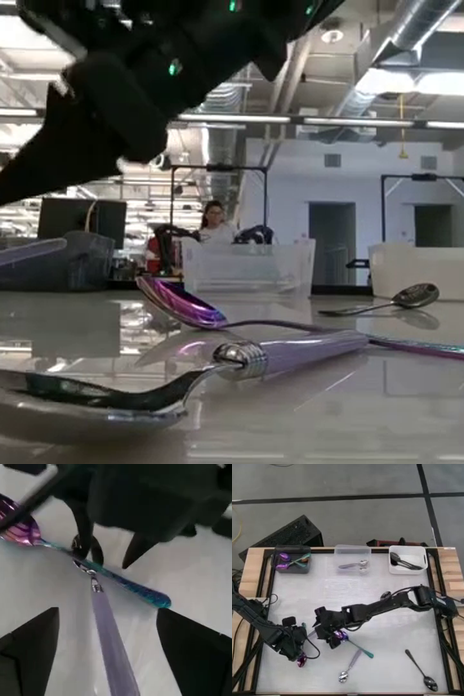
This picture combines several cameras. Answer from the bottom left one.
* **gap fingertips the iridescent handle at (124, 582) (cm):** 10.2
